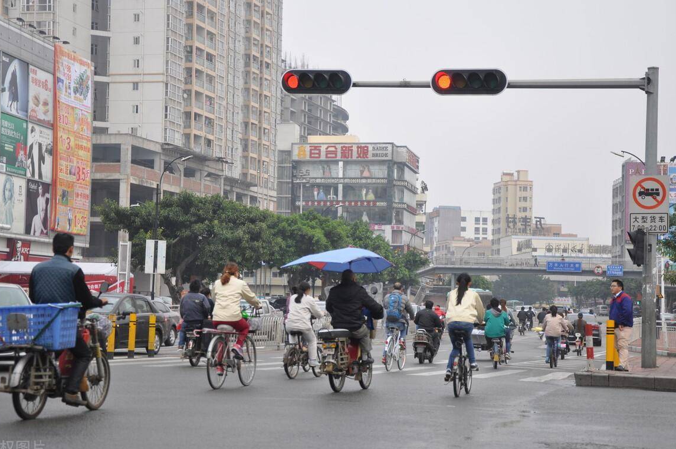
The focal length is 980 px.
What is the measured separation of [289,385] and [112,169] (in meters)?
66.1

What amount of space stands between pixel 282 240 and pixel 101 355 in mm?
65671

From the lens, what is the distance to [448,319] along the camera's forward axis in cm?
1386

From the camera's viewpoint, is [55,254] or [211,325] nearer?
[55,254]

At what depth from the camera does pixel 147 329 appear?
79.8 feet

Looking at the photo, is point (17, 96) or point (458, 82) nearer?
point (458, 82)

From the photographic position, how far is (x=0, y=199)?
58952 mm

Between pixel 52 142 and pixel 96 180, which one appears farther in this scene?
pixel 96 180

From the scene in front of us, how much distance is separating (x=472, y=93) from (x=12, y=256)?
4990 cm

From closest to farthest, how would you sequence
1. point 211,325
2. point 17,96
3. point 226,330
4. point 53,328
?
point 53,328, point 226,330, point 211,325, point 17,96

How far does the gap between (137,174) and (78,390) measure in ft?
234

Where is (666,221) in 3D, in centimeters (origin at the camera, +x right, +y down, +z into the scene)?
(607, -5, 1812)

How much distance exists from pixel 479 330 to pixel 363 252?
3781mm

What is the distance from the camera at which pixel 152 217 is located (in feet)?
195

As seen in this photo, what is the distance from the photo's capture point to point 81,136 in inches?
2663

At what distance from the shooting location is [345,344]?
14.0 meters

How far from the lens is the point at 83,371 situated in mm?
9423

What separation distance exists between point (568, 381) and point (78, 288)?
11.6 m

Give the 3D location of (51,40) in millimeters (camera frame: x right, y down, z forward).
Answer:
(-19409, -12427, 66336)

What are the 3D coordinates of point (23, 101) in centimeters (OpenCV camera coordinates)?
(-1943, -763, 6055)

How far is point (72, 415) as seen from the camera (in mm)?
9735

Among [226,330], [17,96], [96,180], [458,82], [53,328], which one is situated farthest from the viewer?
[96,180]

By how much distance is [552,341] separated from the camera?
79.9 feet
